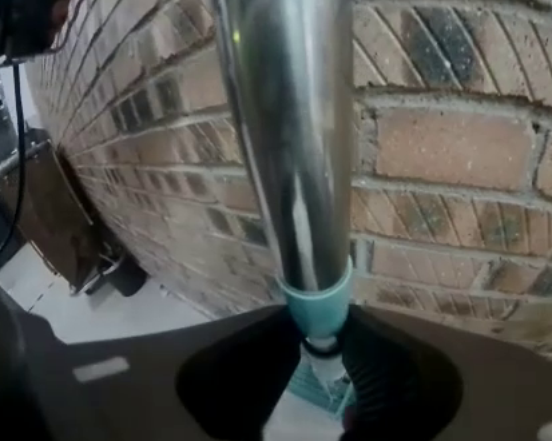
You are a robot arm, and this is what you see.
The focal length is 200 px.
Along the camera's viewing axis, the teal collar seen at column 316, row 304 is 0.079 m out.
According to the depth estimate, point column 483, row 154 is 0.083 m from the camera.
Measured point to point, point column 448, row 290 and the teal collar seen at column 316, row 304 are 0.195 m apart.
